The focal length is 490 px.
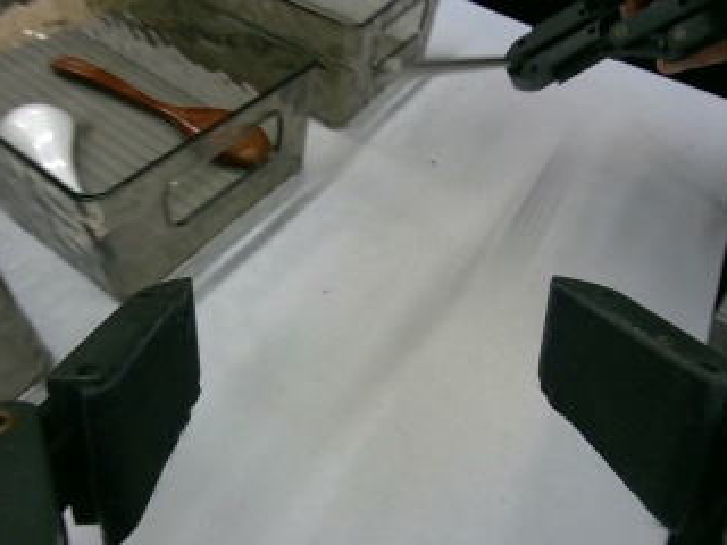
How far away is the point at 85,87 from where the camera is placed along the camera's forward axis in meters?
0.337

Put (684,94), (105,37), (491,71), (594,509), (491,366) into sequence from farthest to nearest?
1. (684,94)
2. (491,71)
3. (105,37)
4. (491,366)
5. (594,509)

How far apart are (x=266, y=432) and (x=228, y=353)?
4.4 cm

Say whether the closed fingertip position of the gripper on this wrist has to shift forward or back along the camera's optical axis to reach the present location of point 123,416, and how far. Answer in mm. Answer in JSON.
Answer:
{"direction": "back", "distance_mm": 47}

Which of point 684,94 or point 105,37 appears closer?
point 105,37

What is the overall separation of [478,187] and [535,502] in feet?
0.662

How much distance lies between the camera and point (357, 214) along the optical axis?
30.9 cm

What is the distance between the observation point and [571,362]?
3.66 inches

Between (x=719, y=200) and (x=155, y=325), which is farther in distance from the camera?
(x=719, y=200)

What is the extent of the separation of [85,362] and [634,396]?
0.271 feet

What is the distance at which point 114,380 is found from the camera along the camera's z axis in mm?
65

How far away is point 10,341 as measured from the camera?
0.183 m

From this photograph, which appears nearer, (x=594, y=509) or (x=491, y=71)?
(x=594, y=509)

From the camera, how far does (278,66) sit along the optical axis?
0.285m

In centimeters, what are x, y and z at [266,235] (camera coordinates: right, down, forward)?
(-5.7, -2.2, 28.7)

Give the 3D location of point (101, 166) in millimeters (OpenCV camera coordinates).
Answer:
(-162, -65, 293)

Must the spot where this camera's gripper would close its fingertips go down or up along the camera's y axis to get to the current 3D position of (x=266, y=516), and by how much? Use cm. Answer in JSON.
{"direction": "down", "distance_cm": 9.2}

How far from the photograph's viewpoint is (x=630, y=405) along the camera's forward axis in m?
0.080

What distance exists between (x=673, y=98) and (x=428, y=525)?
1.483 ft

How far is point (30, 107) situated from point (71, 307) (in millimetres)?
142

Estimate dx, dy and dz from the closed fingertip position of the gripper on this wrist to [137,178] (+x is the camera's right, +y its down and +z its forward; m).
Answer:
(-0.094, -0.046, 0.081)

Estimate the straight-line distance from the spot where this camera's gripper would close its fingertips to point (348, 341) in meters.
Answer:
0.144

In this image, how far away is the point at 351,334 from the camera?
0.257 m

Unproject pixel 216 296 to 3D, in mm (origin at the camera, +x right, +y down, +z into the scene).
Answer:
(-78, 13, 256)

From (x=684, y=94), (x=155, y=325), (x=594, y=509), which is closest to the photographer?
(x=155, y=325)

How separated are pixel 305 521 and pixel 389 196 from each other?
200mm

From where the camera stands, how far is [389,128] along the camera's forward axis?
0.368 meters
